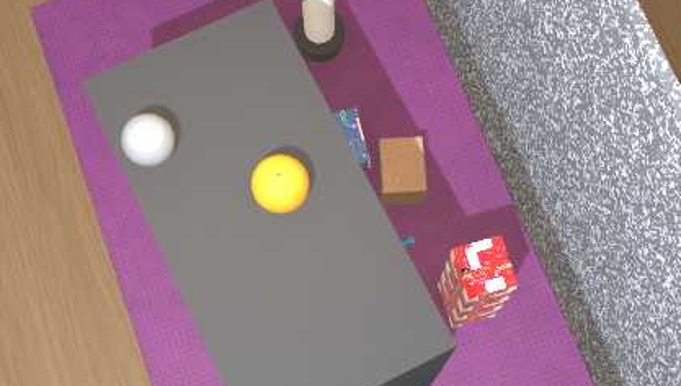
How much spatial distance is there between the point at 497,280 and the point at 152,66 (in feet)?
1.628

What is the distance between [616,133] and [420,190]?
0.285 meters

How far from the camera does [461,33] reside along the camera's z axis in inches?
76.91

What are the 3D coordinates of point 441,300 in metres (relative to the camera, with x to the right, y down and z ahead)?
(0.148, 0.157, 1.442)

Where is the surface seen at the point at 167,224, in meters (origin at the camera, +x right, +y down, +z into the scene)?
(-0.184, 0.034, 1.049)

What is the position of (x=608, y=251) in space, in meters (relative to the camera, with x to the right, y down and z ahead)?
(0.426, 0.093, 1.567)

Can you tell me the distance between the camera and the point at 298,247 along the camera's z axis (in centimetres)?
104.0

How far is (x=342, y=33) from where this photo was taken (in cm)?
153.9

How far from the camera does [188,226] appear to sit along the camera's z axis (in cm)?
104.8

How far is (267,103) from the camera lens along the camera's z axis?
109.2cm

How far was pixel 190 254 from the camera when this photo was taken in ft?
3.407

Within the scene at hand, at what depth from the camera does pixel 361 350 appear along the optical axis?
3.300 feet

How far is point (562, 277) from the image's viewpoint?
185.0 centimetres

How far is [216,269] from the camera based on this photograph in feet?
3.390
